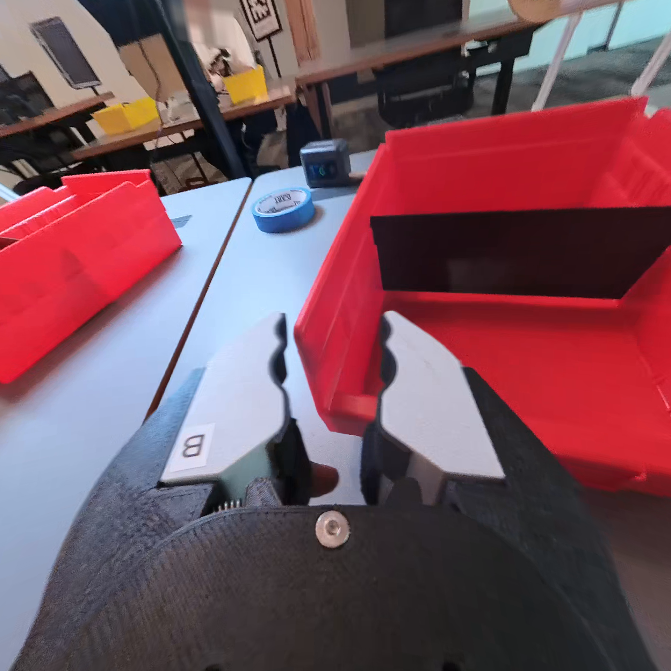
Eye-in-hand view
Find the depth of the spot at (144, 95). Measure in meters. Around 3.517 m.
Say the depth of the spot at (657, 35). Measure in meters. Around 3.322 m.
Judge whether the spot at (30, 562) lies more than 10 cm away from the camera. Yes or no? Yes.
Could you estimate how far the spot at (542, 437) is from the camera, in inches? Around 4.8 in.
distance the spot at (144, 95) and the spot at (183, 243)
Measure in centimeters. Around 471.0 cm.
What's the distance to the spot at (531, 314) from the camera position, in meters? Around 0.228 m.
